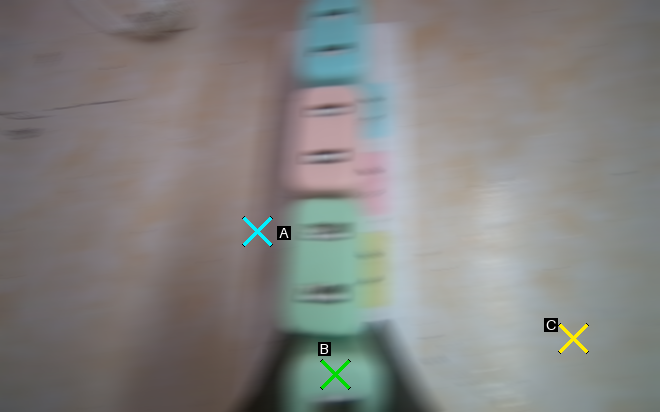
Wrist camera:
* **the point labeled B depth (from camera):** 6 cm.
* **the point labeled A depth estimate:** 16 cm.
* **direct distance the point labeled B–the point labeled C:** 14 cm.
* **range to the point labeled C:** 12 cm.
